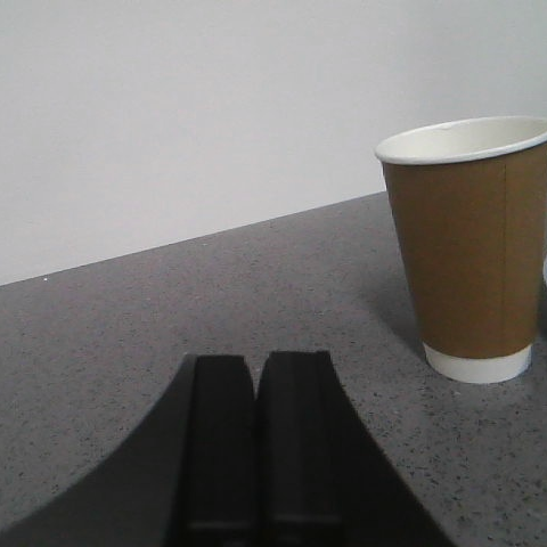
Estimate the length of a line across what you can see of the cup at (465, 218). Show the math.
True size ≈ 15.0 cm
Opposite edges: (465, 120), (465, 382)
Size in the image = 382 − 120 = 262 px
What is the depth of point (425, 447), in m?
0.273
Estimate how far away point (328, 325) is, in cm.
40.7
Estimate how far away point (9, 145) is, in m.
0.612
